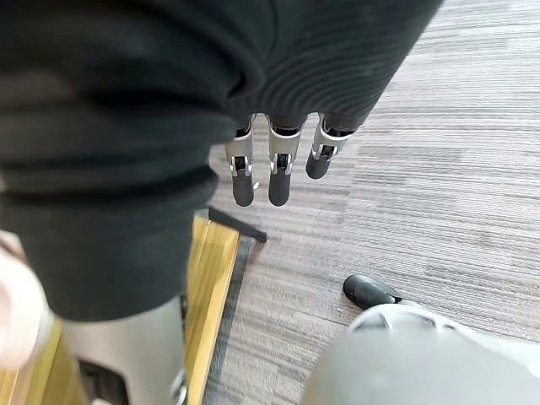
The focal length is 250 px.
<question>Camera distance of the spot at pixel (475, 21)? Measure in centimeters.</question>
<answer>56.0</answer>
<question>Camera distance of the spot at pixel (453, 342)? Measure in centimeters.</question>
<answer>13.2</answer>
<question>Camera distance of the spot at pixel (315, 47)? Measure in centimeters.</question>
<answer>5.6</answer>
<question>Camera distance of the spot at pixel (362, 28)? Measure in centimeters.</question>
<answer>5.3</answer>
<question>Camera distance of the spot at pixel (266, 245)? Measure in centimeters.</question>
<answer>64.2</answer>
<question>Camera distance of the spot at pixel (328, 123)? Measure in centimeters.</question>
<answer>12.0</answer>
